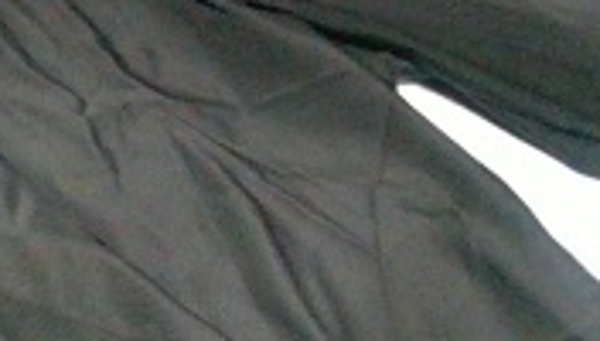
Input: How far is the point at (x=196, y=25) from me, looking through this camera? Answer in a sentence.
Output: I'd estimate 23.0cm.
Input: the depth at the point at (x=574, y=213)? Tell me briefly.
Output: Around 21.8cm.
Input: The point at (x=124, y=185) vs the point at (x=161, y=8), which is nearer the lens? Answer in a sentence.
Output: The closer one is the point at (x=124, y=185).
Input: Say whether the point at (x=247, y=288) is located less than 9cm from the camera that shot this. (yes/no)
Output: No
Input: The point at (x=485, y=5) — depth? Tell me briefly.
Output: 27.9cm, roughly.
Input: What's the depth to the point at (x=526, y=86)? Tell me briefly.
Output: 25.1cm from the camera.
